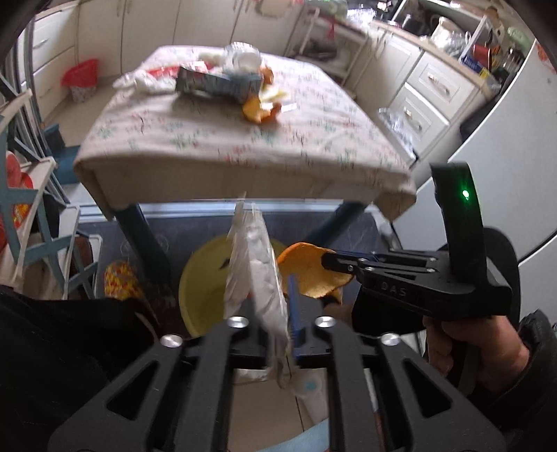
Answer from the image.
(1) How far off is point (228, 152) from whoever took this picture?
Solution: About 8.3 in.
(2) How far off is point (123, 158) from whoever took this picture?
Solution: About 6.6 in.
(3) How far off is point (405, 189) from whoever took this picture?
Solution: About 12.2 in.
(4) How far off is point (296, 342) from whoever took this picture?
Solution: About 2.8 in.
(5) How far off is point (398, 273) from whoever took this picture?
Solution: About 5.1 in.
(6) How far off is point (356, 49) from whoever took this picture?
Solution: About 36.3 in.
